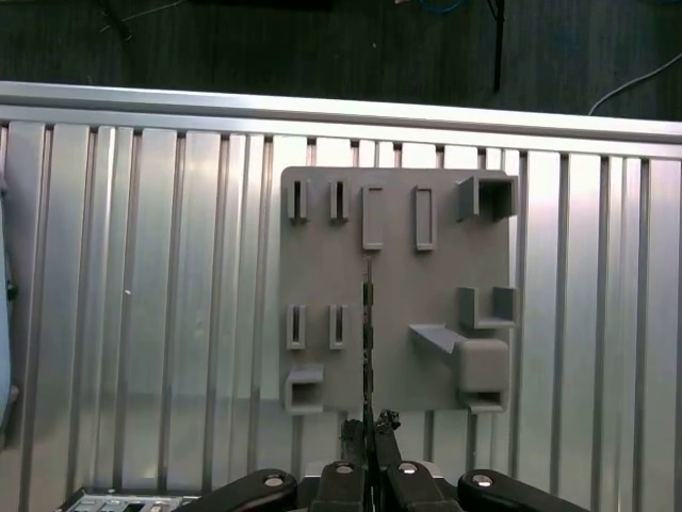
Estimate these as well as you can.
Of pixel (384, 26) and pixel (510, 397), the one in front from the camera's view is pixel (510, 397).
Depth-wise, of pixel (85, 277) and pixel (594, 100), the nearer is pixel (85, 277).
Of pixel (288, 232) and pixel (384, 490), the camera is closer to pixel (384, 490).
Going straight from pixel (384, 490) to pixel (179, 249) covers 32 cm.
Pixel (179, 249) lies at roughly 38 cm from the camera.
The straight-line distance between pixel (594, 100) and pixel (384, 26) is 67 cm.
